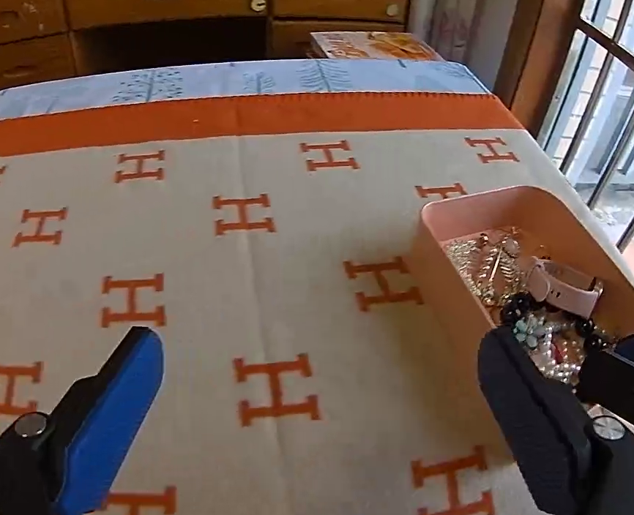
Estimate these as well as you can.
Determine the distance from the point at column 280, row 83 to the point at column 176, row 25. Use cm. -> Somewhere around 63.7 centimetres.
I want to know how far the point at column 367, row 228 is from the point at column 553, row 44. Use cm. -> Best guess: 74.4 centimetres.
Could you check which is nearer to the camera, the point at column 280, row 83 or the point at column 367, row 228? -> The point at column 367, row 228, I think.
